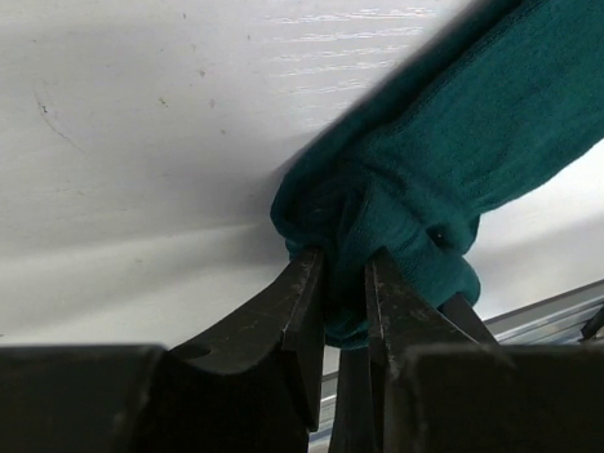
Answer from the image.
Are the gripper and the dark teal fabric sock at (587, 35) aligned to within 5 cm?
No
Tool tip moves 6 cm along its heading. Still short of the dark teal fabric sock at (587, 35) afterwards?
No
